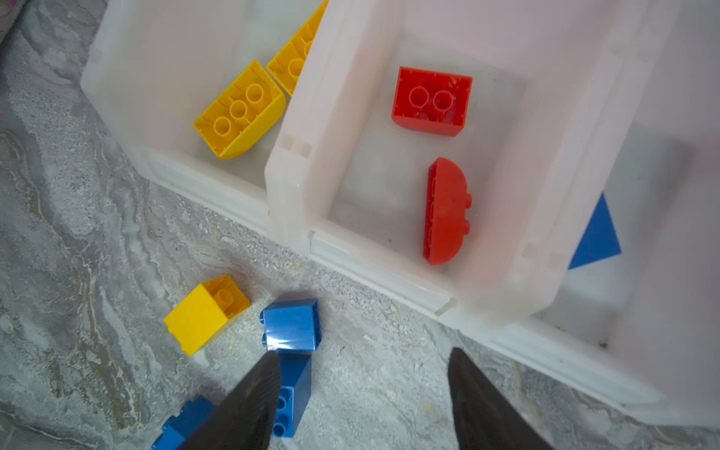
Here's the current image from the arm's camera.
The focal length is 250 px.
Query: To switch this shot from landscape to portrait, suppose you rotate it a quarter turn to the left, counterclockwise. Would the red lego @ (431, 94) then sit above or below the blue brick @ (296, 363)?
Result: above
Query: A curtain drawn sideways across the camera's view hides the blue brick @ (296, 363) sooner than the red lego @ (431, 94). Was it drawn from the right or left?
Result: left
Query: Which sideways error, right or left from the camera's view, does the blue lego @ (291, 321) have when the gripper is the reference?
Result: left
